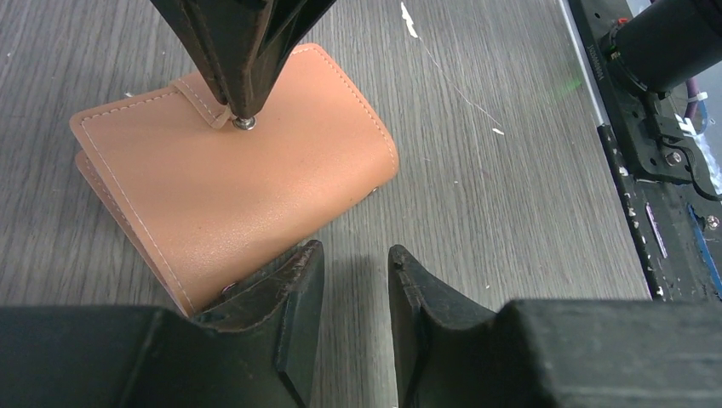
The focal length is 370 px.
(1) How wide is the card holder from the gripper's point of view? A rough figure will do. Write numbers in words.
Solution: Seventy-five millimetres
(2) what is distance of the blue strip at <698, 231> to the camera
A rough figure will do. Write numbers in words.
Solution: Two hundred sixty-two millimetres
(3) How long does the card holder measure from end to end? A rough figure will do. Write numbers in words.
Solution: One hundred nine millimetres
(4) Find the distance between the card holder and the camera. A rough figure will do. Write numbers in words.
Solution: One hundred twenty-eight millimetres
